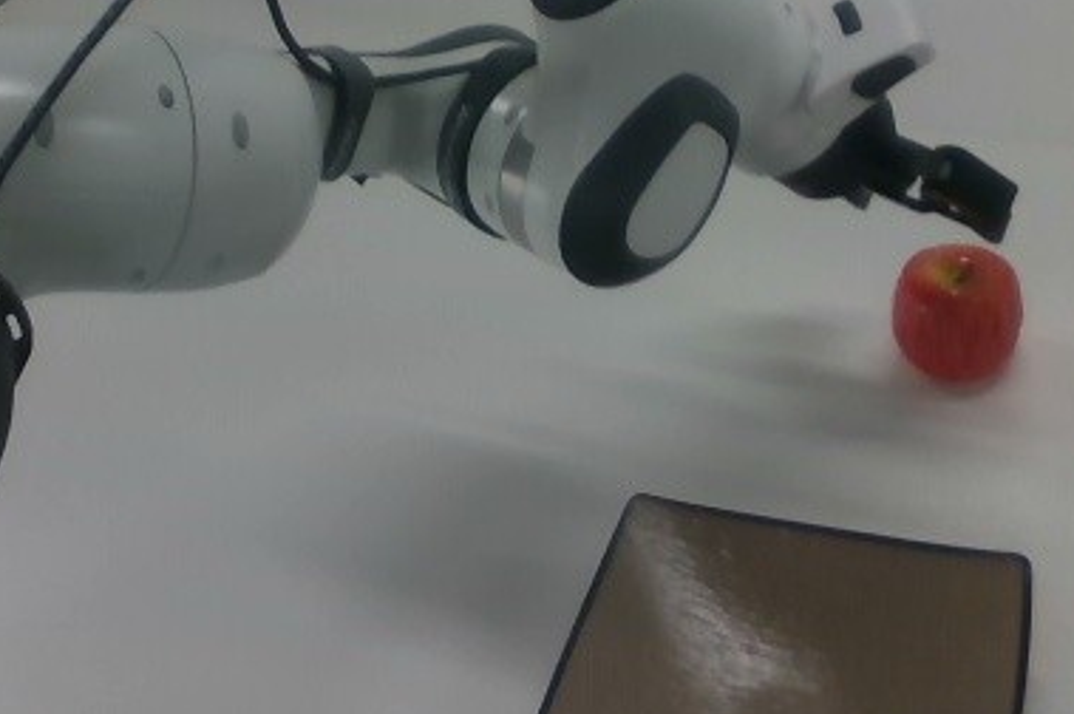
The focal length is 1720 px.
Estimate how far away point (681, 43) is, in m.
0.800
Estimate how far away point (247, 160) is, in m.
0.666
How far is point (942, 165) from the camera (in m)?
0.916
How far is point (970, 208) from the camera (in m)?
0.924
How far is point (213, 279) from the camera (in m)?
0.689
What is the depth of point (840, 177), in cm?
91.7
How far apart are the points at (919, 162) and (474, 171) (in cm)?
25.5
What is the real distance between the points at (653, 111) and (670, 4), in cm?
5.1
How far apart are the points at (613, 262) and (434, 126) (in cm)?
12.1
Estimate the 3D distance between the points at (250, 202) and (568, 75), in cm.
19.7
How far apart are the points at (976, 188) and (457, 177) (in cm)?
28.6
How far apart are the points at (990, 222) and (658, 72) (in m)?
0.253
